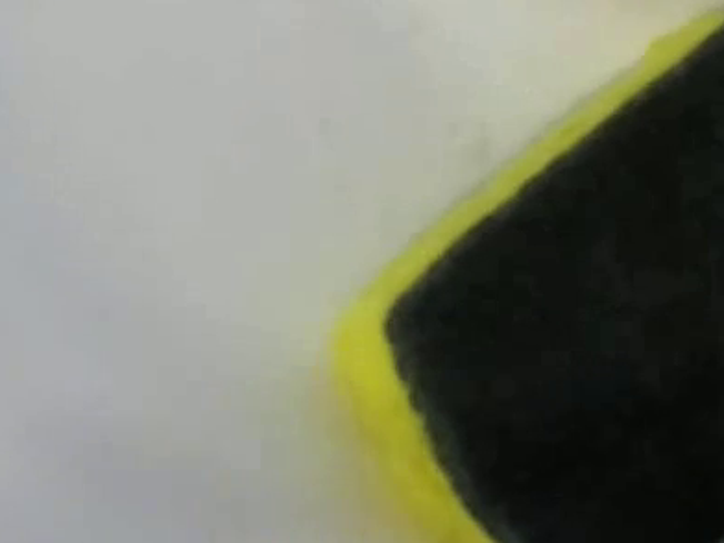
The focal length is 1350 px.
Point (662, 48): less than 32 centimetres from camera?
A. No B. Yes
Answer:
B
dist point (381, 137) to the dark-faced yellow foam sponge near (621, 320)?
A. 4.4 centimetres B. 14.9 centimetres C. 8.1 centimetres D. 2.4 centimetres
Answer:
A
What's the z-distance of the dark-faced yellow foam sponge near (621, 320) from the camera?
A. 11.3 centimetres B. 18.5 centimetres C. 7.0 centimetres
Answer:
B
